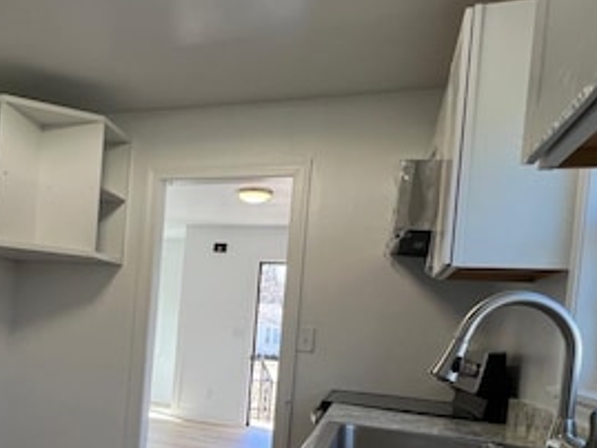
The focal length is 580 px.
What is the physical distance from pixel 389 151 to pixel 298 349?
1049 millimetres

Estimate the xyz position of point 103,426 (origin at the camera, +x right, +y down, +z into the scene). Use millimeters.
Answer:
(-1086, 1137, 2996)

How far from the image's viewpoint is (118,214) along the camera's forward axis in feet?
10.6

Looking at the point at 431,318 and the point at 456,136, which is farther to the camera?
the point at 431,318

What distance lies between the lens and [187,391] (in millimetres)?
6532

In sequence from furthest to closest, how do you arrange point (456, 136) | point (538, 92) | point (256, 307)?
1. point (256, 307)
2. point (456, 136)
3. point (538, 92)

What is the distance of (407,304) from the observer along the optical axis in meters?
2.99

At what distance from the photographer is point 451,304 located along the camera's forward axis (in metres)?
2.97

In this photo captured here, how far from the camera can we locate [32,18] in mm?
2355

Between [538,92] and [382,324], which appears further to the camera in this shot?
[382,324]

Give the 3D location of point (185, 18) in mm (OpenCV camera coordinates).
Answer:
(-460, -765, 2396)

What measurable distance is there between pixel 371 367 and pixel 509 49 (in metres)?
1.53

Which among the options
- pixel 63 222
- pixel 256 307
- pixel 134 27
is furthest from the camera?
pixel 256 307

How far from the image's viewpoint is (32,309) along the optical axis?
318 centimetres

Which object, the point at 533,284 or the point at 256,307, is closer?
the point at 533,284

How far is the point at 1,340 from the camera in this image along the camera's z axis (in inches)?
122

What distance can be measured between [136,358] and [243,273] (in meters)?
3.78

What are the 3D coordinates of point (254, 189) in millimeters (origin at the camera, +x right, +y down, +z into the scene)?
(-390, -244, 4834)

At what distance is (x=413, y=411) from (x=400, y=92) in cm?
159

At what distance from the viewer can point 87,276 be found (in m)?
3.18

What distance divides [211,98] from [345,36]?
85 cm

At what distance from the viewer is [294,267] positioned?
3.08 metres

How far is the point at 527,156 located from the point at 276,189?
415 cm
